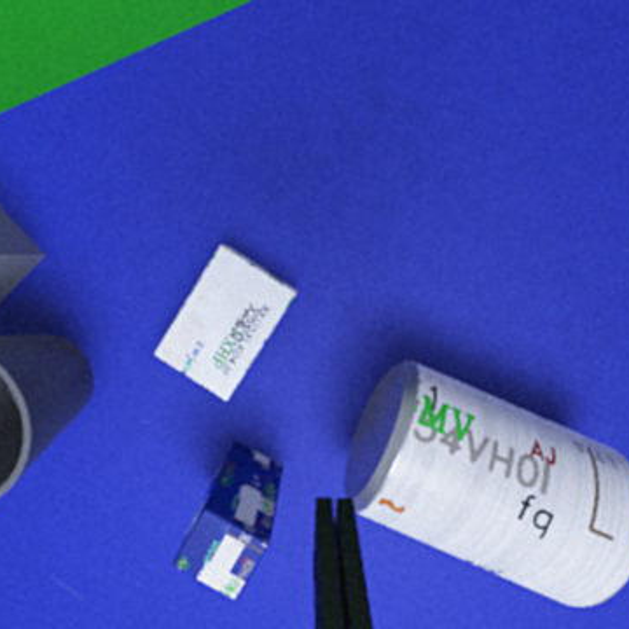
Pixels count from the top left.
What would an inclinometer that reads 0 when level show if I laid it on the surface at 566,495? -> approx. 27°
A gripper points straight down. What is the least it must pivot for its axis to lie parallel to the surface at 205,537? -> approx. 90°
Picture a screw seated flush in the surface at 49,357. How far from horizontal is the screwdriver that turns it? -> approx. 9°
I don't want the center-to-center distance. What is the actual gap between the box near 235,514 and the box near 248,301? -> approx. 28 millimetres
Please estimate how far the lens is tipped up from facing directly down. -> approx. 7°
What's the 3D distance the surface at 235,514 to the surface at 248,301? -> approx. 99 millimetres
